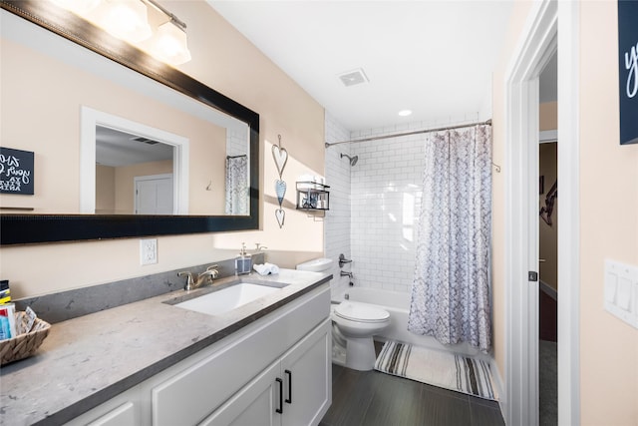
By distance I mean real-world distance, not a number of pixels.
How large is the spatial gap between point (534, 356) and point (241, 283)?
1750 millimetres

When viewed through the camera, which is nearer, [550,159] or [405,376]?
[405,376]

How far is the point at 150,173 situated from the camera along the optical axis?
1.26 meters

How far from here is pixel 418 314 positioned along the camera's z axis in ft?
8.29

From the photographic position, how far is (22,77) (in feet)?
2.87

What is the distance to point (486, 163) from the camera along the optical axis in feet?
7.40

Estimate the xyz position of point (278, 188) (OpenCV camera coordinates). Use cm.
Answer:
(-32, -20, 213)

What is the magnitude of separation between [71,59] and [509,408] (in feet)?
9.09

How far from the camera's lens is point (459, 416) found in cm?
174

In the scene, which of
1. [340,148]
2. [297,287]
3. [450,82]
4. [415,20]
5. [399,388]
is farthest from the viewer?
[340,148]

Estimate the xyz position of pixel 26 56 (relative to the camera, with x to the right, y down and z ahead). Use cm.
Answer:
(-97, -52, 88)

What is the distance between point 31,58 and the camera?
896mm

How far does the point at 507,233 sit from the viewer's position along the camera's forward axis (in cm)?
162

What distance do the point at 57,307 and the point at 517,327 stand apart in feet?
7.20

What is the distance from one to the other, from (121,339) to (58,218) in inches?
19.8

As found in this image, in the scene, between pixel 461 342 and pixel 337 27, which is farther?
pixel 461 342

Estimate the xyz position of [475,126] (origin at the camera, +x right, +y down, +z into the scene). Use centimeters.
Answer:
(136, -75, 233)

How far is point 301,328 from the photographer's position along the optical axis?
1374mm

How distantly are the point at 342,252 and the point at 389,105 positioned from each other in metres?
1.80

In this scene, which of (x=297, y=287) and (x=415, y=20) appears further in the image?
(x=415, y=20)

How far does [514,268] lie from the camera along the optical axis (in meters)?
1.58

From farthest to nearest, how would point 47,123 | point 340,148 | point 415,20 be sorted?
point 340,148 → point 415,20 → point 47,123

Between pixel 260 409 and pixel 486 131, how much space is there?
2504 mm
